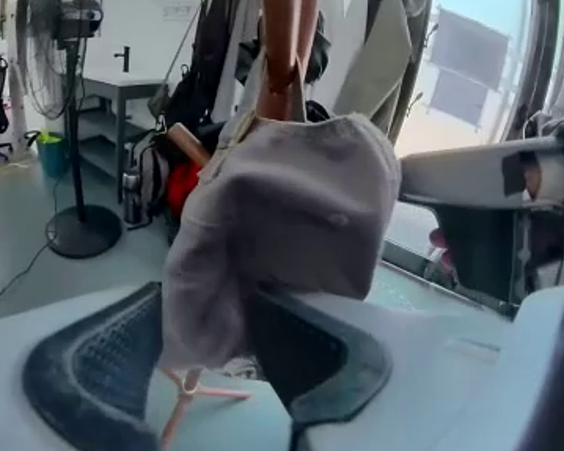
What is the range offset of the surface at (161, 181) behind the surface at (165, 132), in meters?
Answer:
0.170 m
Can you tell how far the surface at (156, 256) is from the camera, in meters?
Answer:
1.033 m
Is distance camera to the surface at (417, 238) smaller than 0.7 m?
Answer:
Nope
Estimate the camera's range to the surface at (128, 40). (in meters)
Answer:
1.022 m
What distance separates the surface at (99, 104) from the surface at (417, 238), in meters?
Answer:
2.344 m
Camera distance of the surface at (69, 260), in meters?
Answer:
0.817 m
